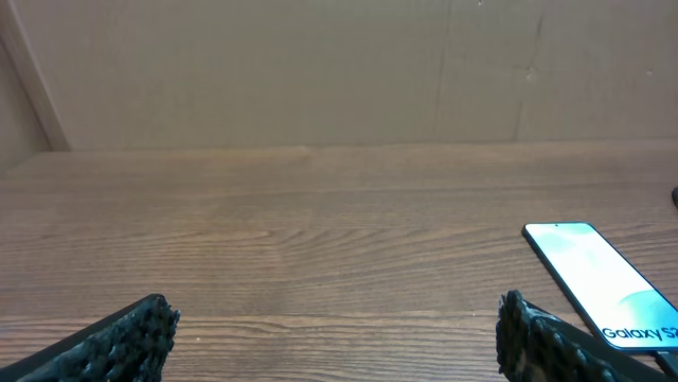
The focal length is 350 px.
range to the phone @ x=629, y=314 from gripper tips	12.2 in.
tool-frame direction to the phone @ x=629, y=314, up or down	Down.
